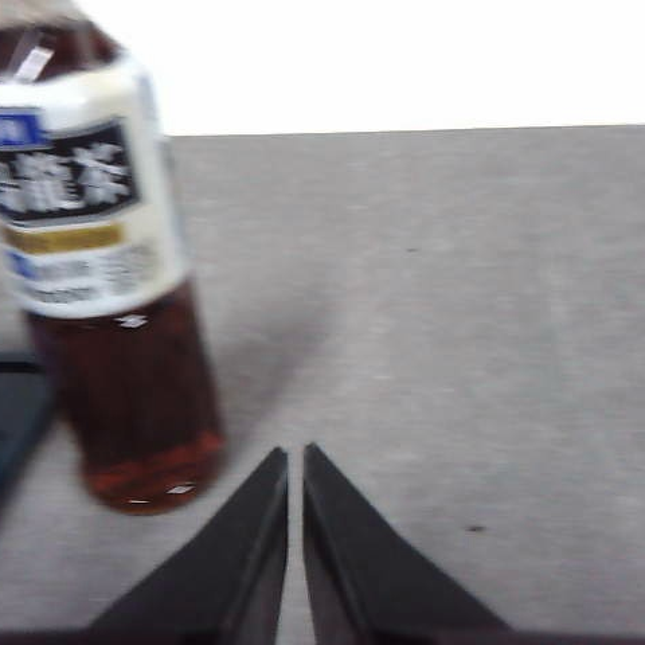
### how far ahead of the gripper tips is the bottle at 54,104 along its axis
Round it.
7 cm.

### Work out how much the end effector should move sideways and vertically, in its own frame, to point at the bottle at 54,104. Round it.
7 cm left, 7 cm up.

